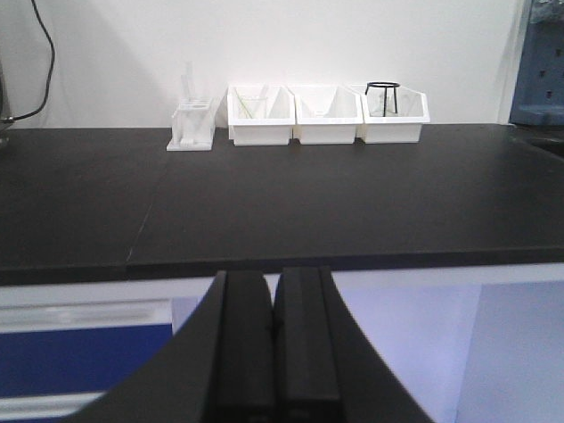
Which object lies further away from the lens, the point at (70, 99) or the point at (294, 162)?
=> point at (70, 99)
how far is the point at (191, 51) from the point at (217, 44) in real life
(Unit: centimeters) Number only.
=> 7
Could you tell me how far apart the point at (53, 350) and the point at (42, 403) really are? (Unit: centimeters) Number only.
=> 10
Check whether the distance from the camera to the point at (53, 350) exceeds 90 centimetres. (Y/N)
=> N
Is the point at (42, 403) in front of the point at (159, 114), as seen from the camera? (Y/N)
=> Y
